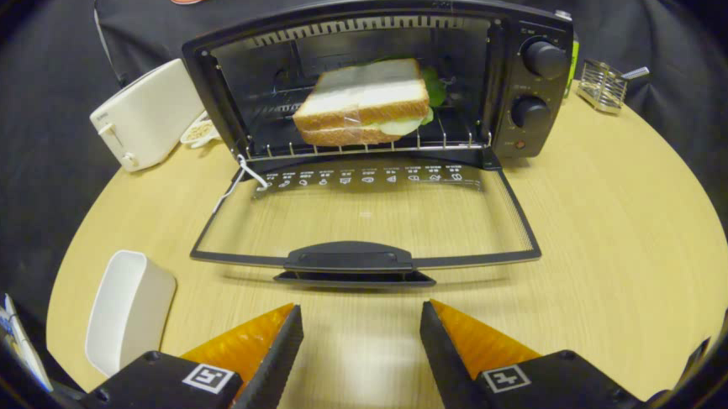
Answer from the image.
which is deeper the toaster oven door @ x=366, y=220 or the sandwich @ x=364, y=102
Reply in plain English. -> The toaster oven door sits farther back.
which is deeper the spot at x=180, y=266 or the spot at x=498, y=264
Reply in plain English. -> The spot at x=180, y=266 sits farther back.
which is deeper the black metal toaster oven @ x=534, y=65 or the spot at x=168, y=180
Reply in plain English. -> The spot at x=168, y=180 sits farther back.
